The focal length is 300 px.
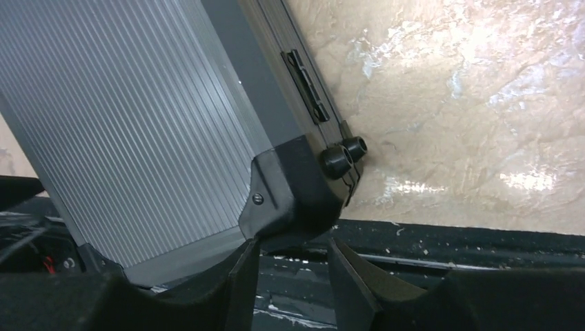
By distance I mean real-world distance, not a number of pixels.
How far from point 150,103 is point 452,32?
0.584 ft

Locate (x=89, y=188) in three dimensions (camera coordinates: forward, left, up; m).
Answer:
(0.194, 0.137, -0.013)

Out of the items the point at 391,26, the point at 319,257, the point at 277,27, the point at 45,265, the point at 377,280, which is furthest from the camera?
the point at 45,265

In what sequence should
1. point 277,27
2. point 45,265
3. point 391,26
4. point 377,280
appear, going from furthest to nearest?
1. point 45,265
2. point 391,26
3. point 277,27
4. point 377,280

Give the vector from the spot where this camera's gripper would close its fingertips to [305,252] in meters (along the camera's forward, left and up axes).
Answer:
(0.117, -0.009, -0.037)

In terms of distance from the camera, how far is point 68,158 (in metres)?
0.19

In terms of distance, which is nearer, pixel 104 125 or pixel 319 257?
pixel 104 125

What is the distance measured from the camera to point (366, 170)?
22.3cm

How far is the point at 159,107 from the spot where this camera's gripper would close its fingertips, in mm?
96

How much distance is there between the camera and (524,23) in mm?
164

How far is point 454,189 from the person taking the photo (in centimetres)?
20.2

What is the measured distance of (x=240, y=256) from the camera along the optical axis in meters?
0.11

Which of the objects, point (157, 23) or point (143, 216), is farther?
point (143, 216)

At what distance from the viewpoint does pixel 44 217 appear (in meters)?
0.41

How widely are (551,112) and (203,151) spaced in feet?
0.64

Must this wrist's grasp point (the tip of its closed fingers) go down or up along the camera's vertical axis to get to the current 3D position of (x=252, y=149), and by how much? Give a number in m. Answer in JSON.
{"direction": "up", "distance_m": 0.045}

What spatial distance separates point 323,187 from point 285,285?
0.568 feet

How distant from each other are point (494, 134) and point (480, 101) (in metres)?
0.02

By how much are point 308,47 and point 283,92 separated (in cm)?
8.6

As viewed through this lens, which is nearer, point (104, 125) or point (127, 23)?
point (127, 23)

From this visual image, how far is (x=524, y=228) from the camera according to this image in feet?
0.63

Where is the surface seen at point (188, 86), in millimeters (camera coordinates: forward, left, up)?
(141, 52, 39)

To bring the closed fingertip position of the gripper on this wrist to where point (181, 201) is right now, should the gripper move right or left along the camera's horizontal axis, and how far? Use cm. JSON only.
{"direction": "left", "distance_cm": 6.2}

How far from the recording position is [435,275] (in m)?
0.22

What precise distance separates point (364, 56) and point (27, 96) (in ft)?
0.73

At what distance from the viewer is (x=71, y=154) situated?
0.19 m

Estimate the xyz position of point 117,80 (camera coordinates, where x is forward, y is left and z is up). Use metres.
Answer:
(0.157, 0.095, 0.047)
